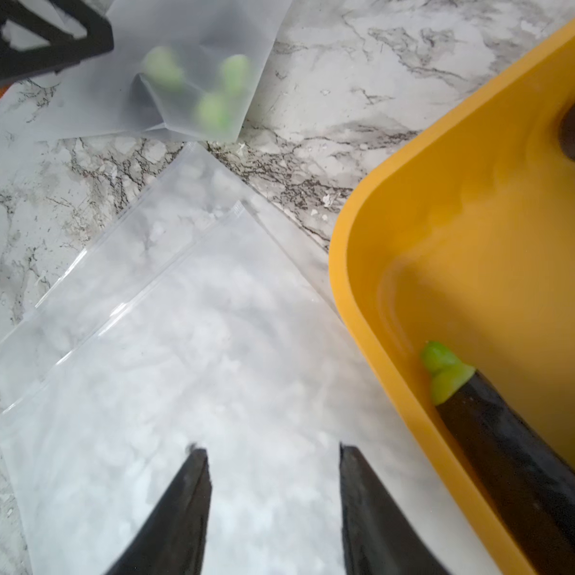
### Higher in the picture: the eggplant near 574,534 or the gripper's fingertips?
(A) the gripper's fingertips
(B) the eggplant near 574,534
(A)

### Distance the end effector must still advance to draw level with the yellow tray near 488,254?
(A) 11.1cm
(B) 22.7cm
(A)

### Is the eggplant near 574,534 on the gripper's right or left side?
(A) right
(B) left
(A)

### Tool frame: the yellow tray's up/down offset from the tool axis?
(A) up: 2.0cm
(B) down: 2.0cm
(A)

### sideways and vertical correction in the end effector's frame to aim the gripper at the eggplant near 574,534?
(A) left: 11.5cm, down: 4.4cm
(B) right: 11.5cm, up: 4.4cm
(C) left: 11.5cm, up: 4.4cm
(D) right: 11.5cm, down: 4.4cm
(D)

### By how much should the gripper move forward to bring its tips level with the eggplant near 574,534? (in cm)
0.7cm

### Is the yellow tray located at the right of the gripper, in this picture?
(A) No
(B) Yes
(B)

